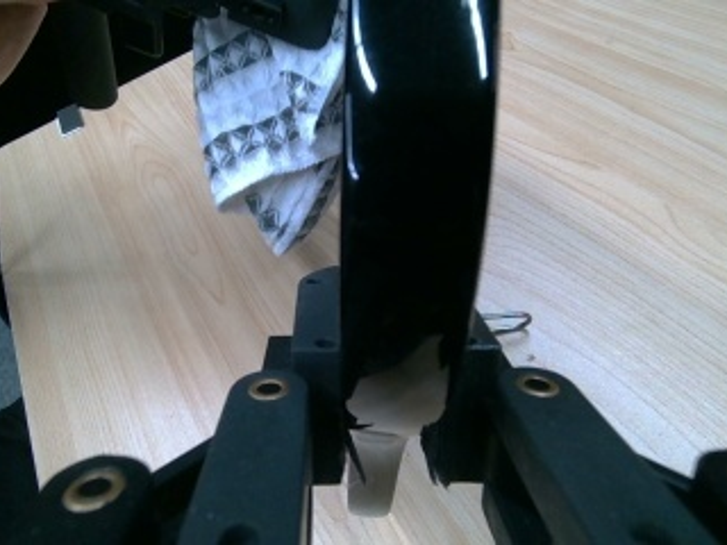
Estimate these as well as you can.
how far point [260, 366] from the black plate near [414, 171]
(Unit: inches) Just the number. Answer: 9
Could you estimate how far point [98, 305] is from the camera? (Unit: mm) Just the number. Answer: 304
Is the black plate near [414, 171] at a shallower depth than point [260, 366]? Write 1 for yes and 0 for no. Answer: 1
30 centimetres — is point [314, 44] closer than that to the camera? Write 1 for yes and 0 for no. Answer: 1
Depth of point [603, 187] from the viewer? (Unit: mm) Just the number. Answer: 293
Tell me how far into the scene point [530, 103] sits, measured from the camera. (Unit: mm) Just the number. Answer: 350
